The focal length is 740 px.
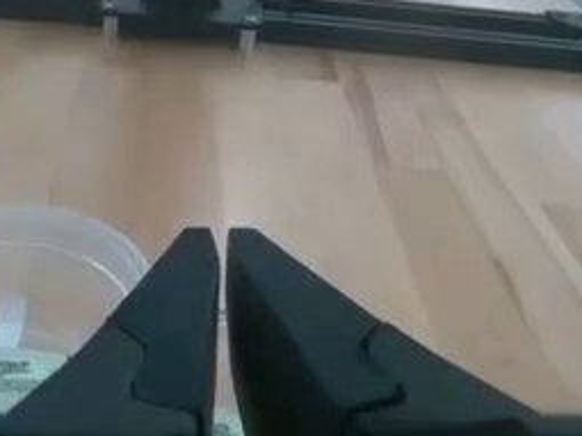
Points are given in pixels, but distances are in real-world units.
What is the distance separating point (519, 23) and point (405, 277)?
0.364 metres

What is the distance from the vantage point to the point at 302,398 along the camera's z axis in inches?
2.96

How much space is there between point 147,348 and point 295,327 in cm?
1.6

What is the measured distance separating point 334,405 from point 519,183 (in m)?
0.442

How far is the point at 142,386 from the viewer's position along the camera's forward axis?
0.206 feet

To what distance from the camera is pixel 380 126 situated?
51.0 centimetres

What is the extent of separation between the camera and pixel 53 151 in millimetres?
416

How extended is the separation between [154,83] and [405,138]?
172 millimetres

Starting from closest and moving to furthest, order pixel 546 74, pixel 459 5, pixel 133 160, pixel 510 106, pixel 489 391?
pixel 489 391 → pixel 133 160 → pixel 510 106 → pixel 546 74 → pixel 459 5

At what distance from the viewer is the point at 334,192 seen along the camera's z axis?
0.438m

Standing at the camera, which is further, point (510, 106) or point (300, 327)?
point (510, 106)

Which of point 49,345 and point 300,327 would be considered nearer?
point 300,327

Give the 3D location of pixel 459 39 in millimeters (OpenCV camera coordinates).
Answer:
(132, -144, 619)

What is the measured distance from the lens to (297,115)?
0.505 metres

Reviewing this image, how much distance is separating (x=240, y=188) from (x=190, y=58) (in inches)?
6.45

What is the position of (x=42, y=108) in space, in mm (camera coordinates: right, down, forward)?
(-158, -69, 450)

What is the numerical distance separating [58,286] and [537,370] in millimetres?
212

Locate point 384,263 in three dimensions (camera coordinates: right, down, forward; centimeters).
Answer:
(4.5, 2.2, 39.5)

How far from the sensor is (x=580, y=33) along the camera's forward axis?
669 millimetres

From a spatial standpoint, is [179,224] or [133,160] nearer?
[179,224]

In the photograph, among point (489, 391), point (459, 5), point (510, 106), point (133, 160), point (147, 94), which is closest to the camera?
point (489, 391)

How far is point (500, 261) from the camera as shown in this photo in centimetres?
41.7

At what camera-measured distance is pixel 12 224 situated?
28.6cm
